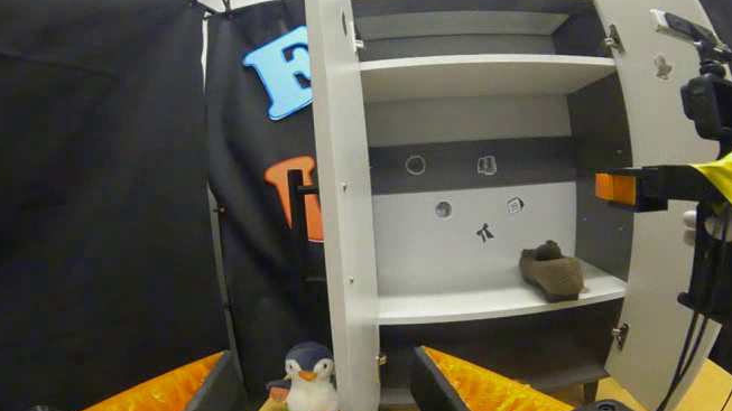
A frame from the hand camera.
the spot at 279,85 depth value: 1.059 m.
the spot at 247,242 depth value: 1.079 m.
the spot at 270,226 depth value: 1.086 m.
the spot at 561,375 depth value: 0.535 m.
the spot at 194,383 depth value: 0.107 m.
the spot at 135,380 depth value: 0.705 m.
